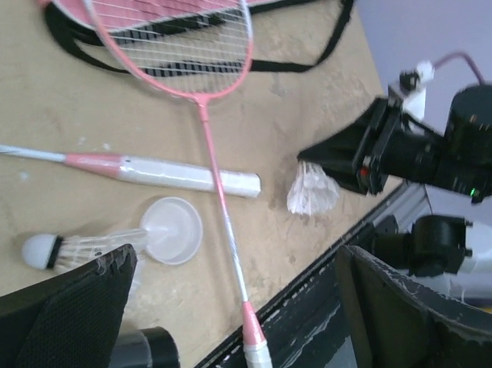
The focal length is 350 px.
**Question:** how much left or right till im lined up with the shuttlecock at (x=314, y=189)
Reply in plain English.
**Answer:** Close to 7.9 centimeters to the right.

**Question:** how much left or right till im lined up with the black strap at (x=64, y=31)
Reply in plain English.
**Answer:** Close to 15.7 centimeters to the left.

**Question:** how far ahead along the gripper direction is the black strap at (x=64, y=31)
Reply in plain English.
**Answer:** I'd say 21.4 centimeters.

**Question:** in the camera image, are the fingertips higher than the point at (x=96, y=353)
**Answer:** Yes.

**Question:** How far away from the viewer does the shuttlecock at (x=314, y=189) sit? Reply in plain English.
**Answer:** Close to 46.1 centimeters.

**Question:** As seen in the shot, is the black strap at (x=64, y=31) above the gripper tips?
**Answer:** Yes.

